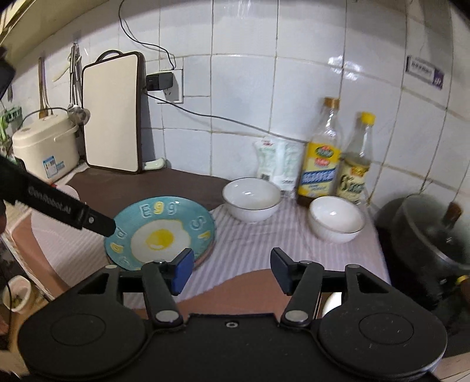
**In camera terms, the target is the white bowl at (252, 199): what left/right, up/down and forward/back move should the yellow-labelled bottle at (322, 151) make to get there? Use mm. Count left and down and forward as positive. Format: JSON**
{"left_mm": 147, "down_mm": 101, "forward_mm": 60}

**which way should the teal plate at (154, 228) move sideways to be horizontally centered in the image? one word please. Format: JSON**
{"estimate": "right"}

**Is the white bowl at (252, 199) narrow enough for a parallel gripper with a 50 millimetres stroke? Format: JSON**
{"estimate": false}

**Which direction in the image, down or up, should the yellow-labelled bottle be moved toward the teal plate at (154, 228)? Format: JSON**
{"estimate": "down"}

